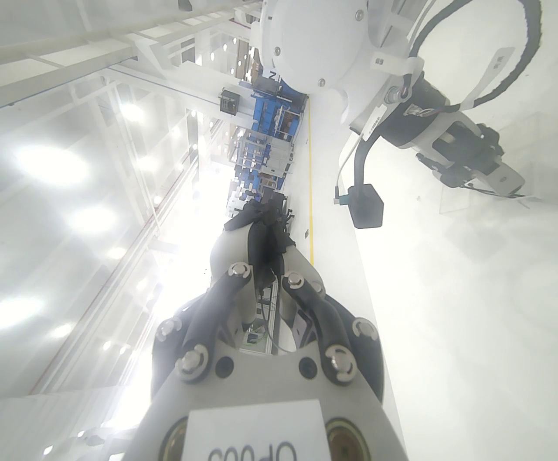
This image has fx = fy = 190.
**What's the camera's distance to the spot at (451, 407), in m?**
0.25

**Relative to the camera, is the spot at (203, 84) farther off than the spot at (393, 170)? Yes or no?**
Yes

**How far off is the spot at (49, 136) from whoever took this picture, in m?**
3.13

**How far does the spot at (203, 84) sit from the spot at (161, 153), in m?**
2.17

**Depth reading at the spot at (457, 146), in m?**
0.19

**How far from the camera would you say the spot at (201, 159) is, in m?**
6.46

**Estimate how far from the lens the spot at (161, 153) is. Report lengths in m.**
5.56

